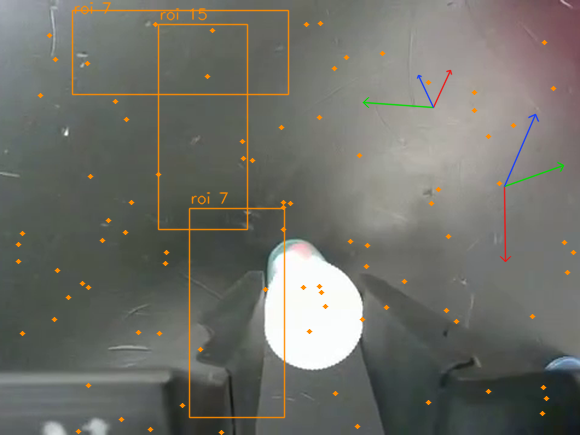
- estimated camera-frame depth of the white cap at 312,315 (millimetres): 105
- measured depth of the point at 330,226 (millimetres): 161
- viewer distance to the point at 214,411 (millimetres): 46
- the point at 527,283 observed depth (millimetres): 167
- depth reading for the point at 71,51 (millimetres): 149
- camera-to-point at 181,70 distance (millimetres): 152
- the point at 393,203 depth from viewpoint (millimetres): 161
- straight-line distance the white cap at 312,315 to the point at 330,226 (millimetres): 61
